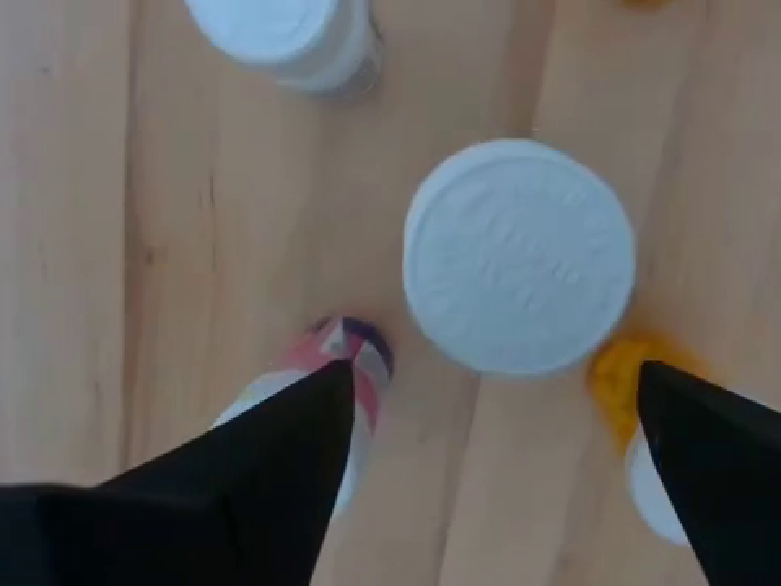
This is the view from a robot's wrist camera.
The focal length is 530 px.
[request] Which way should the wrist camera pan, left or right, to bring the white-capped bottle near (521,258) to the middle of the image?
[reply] Right
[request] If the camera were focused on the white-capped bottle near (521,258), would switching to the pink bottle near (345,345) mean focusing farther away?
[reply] Yes
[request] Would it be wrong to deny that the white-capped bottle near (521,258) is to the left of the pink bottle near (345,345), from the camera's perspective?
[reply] No
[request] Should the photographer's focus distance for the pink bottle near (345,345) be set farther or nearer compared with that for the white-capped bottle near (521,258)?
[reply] Farther
